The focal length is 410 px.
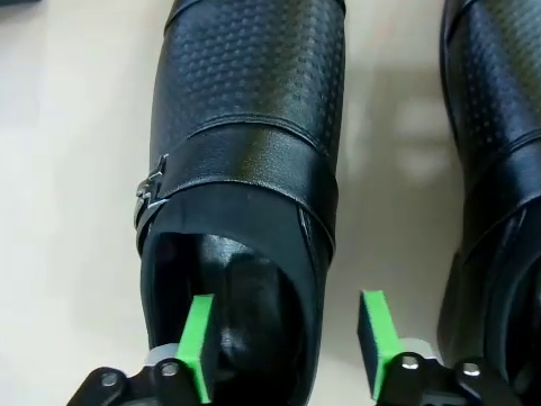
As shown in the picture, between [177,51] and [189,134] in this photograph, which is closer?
[189,134]

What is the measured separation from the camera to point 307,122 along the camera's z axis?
0.146 meters

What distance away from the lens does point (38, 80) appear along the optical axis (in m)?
0.217

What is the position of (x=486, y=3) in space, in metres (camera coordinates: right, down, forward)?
(0.098, -0.091, 0.152)

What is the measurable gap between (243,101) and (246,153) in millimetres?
23

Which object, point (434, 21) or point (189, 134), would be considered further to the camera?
point (434, 21)

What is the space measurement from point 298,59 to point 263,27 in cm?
2.0

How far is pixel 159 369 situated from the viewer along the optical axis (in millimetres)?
98

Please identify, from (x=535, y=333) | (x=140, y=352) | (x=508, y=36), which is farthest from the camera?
(x=140, y=352)

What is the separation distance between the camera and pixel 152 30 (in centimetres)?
20.5

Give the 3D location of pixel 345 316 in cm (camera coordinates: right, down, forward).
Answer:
(4.3, 6.5, 22.5)

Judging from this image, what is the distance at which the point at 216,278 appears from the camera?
0.152m

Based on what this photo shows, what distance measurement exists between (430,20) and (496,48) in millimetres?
52

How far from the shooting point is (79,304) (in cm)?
24.2

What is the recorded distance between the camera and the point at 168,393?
0.295 feet

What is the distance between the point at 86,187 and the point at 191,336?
151mm

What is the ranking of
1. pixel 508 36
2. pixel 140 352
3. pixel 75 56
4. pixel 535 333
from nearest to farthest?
1. pixel 508 36
2. pixel 535 333
3. pixel 75 56
4. pixel 140 352

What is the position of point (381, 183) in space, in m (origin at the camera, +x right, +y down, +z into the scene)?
(0.059, -0.010, 0.209)

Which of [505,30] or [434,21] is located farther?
[434,21]

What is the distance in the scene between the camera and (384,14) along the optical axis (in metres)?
0.192

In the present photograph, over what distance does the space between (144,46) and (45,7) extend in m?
0.080

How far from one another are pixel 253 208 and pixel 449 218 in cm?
13.3

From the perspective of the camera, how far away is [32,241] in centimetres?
23.7
